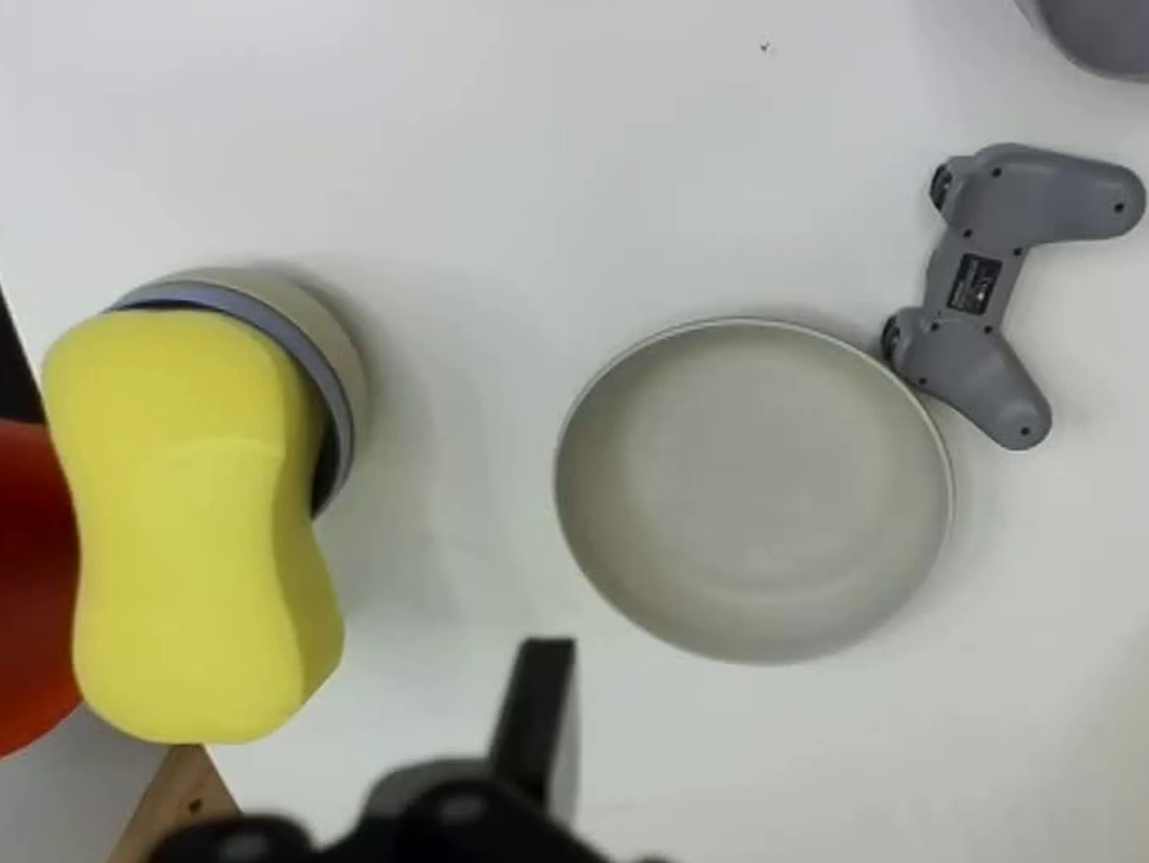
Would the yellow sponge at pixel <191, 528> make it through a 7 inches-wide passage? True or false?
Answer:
True
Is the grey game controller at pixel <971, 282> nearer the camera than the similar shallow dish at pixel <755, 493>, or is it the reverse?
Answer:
It looks like the grey game controller is nearer.
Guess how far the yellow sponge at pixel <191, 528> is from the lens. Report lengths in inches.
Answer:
Looks like 24.5 inches.
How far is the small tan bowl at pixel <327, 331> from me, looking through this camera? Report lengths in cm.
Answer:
That's 67.3 centimetres.
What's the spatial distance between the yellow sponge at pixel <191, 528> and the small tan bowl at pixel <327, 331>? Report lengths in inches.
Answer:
I get 5.2 inches.
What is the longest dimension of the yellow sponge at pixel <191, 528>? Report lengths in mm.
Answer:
226 millimetres, roughly.
